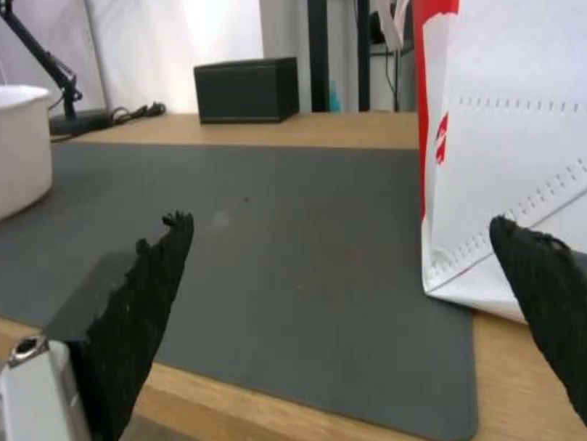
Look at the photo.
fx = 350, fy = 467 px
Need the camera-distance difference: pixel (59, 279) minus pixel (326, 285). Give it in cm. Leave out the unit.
5.5
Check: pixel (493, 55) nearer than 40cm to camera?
yep
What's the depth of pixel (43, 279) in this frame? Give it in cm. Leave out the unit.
33.8
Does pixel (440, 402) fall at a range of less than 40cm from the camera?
yep
